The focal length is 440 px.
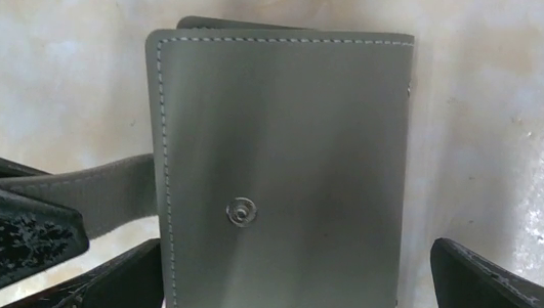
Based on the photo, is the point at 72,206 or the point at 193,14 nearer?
the point at 72,206

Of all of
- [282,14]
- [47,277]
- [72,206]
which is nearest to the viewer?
[72,206]

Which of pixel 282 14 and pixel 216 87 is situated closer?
pixel 216 87

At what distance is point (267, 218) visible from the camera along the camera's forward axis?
0.434ft

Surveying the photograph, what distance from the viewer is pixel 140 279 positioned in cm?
12.5

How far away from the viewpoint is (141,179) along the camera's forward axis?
0.14 metres

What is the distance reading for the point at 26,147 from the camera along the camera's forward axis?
0.19m

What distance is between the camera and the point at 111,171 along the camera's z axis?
5.22 inches

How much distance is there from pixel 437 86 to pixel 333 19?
41 mm

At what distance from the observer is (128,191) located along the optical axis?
139mm

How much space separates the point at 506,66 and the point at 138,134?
0.13 m

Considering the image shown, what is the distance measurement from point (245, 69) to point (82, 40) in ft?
0.28

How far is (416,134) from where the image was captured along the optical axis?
144mm

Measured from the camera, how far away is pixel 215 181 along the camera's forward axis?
0.13 m

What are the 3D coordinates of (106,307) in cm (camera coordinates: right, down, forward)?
(-3.8, 3.5, 10.3)

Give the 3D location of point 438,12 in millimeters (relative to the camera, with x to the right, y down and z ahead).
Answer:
(53, -44, 139)

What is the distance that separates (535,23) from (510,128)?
0.03 metres

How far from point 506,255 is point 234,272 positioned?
90 millimetres

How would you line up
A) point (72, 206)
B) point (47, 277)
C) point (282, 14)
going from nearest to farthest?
1. point (72, 206)
2. point (282, 14)
3. point (47, 277)

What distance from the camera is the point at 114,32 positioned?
0.574 ft

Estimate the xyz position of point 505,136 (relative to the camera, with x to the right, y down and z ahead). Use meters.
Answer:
(0.074, -0.006, 0.136)

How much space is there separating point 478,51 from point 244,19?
79 millimetres

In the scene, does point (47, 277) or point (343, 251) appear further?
point (47, 277)
